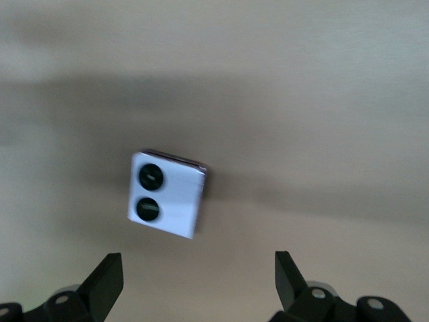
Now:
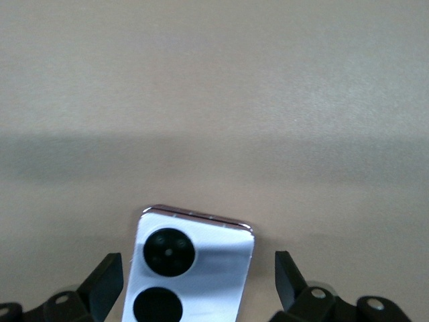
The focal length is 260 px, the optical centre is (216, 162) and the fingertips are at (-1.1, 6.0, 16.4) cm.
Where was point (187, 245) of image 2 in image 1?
[161, 174]
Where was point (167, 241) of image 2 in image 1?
[150, 171]
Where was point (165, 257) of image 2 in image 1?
[149, 180]
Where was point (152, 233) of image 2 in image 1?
[141, 165]
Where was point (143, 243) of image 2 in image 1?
[136, 171]
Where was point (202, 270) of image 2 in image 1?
[170, 189]
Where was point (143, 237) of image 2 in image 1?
[136, 168]
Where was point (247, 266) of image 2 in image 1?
[197, 190]
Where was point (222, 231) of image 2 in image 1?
[182, 167]
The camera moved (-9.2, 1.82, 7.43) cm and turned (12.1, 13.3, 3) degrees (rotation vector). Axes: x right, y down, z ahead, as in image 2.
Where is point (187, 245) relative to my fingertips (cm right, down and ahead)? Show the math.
In image 1: (161, 174)
Lens distortion: small
Without the rotation = (161, 174) rotated by (-12.1, -13.3, -3) degrees = (92, 239)
Disparity in x = 92 - 187 = -95 px
Pixels from centre = 92 - 216 = -124 px
Depth = (focal length * move right - pixels from centre * move ahead) / disparity = (260 * (-9.2) - (-124) * 7.43) / (-95) = (-2392 - (-921.32)) / (-95) = -1470.68 / (-95) = 15.5 cm
Right of the camera = (x - centre x) * depth / focal length = (187 - 216) * 15.5 / 260 = -1.7 cm
Down from the camera = (y - centre y) * depth / focal length = (245 - 162) * 15.5 / 260 = 4.9 cm
From the fingertips = (right, down, depth) - fingertips = (-1.7, 4.9, 15.5) - (-1.1, 6.0, 16.4) = (-0.6, -1.1, -0.9) cm
Would the fingertips close on that exact spot? maybe
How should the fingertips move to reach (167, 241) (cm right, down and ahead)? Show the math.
In image 1: (150, 171)
Lens distortion: small
Without the rotation = (150, 171) rotated by (-12.1, -13.3, -3) degrees = (79, 237)
Disparity in x = 79 - 167 = -88 px
Pixels from centre = 79 - 216 = -137 px
Depth = (focal length * move right - pixels from centre * move ahead) / disparity = (260 * (-9.2) - (-137) * 7.43) / (-88) = (-2392 - (-1017.91)) / (-88) = -1374.09 / (-88) = 15.6 cm
Right of the camera = (x - centre x) * depth / focal length = (167 - 216) * 15.6 / 260 = -2.9 cm
Down from the camera = (y - centre y) * depth / focal length = (241 - 162) * 15.6 / 260 = 4.7 cm
From the fingertips = (right, down, depth) - fingertips = (-2.9, 4.7, 15.6) - (-1.1, 6.0, 16.4) = (-1.8, -1.3, -0.8) cm
Would the fingertips close on that exact spot? maybe
